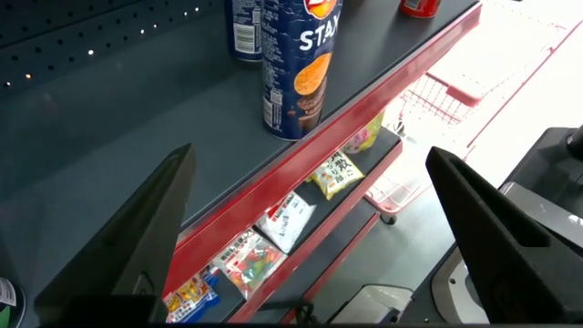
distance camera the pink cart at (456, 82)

It's about 755 mm away.

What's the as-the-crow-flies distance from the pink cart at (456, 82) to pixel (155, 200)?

I'd say 843 mm.

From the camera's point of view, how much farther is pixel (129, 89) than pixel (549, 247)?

By about 297 mm.

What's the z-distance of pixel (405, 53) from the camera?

Close to 445 mm.

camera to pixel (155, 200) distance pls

It's 91 mm away.

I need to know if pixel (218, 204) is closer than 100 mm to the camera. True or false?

false

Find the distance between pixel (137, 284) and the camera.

76 mm.

